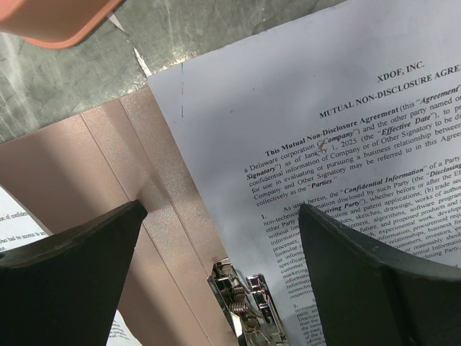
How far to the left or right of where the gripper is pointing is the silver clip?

0.7 in right

